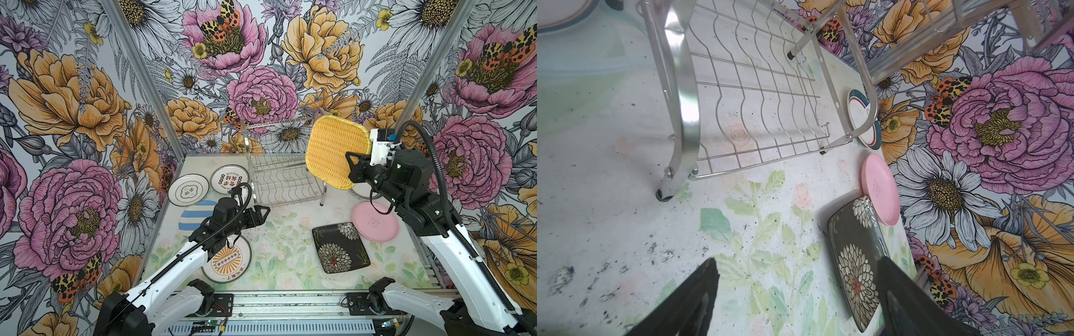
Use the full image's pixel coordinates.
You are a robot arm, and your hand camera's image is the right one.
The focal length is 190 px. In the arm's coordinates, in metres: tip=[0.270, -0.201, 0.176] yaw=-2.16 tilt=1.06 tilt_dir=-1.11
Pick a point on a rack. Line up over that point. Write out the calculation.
Rack: pixel (754, 101)
Going straight down, the gripper lands at: (698, 256)
Gap right in the picture ≈ 0.051 m
Gap up in the picture ≈ 0.231 m
Picture right, in the arm's axes = (cos(yaw), sin(yaw)) = (cos(-2.16), sin(-2.16)) = (-0.556, -0.831)
Picture up, in the arm's axes = (-sin(yaw), cos(yaw)) = (0.831, -0.556)
Move = gap right · picture right + gap up · picture up = 0.051 · (-0.556, -0.831) + 0.231 · (0.831, -0.556) = (0.164, -0.171) m
New position = tip + move = (0.270, -0.201) + (0.164, -0.171) = (0.434, -0.372) m
Length of the move = √(0.164² + (-0.171)²) = 0.237 m
Lined up to begin with (within 0.02 m)? 0.237 ≥ 0.02, so no
